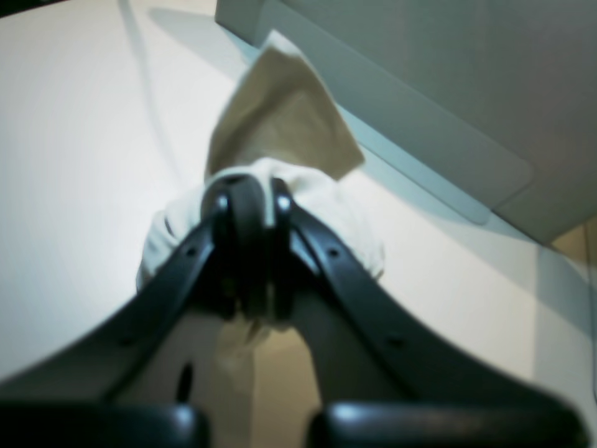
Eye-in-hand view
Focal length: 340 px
The estimated depth of the spot at pixel (157,79) from the camera is 0.500 metres.
Seen from the camera, the spot at pixel (260,350) lies at a depth of 0.349 metres.
In camera coordinates, the spot at pixel (425,270) has a depth of 0.489 metres.
Of the spot at pixel (319,282) and the spot at pixel (7,92), the more distant from the viewpoint is the spot at pixel (7,92).
In this image, the depth of the spot at pixel (99,51) is roughly 0.487 metres.
The picture puts the spot at pixel (413,27) at a depth of 0.514 metres.
Straight-line distance, the spot at pixel (7,92) to the spot at pixel (319,282): 0.518 metres.
